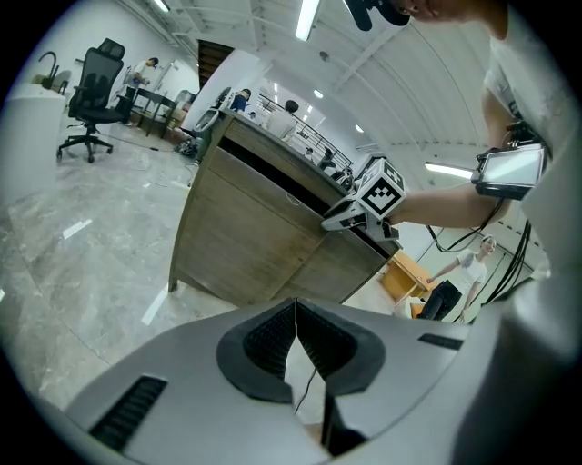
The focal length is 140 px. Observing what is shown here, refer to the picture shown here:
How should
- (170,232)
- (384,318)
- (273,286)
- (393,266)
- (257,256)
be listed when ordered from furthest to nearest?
(393,266)
(170,232)
(273,286)
(257,256)
(384,318)

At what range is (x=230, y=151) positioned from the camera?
12.14 inches

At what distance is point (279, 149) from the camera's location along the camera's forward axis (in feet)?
1.04

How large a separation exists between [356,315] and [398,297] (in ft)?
11.96

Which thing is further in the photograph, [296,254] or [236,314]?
[296,254]

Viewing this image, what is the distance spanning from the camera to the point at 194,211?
1.166ft

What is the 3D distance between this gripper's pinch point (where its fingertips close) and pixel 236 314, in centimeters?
5.6

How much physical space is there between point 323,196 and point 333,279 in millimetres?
350

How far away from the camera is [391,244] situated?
50.1 cm

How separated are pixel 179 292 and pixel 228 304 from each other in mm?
260

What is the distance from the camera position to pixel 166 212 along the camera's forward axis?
2.756ft

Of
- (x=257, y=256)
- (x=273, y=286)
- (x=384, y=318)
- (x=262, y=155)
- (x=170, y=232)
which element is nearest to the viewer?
(x=384, y=318)

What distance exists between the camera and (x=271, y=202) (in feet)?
1.24

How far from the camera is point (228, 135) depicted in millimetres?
285

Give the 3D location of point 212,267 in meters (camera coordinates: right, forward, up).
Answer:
(-0.299, 0.453, -0.138)

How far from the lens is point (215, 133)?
0.28 meters

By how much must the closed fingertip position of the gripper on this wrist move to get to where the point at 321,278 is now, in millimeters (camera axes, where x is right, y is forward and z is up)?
(103, 421, -143)

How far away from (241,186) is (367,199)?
305 millimetres

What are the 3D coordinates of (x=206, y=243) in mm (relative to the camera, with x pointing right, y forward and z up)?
(-287, 408, -46)

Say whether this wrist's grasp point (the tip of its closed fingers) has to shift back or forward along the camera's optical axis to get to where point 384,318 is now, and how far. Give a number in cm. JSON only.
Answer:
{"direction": "back", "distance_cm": 4.6}

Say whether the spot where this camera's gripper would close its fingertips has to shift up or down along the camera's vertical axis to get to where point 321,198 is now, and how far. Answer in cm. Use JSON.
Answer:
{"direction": "up", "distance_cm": 14.5}

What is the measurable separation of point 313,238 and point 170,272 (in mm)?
594

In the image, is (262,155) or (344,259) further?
(344,259)

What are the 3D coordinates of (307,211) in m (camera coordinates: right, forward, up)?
(0.041, 0.402, 0.056)

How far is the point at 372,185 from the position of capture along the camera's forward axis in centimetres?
20.3

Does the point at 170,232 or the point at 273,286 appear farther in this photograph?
the point at 170,232

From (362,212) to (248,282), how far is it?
0.47 metres
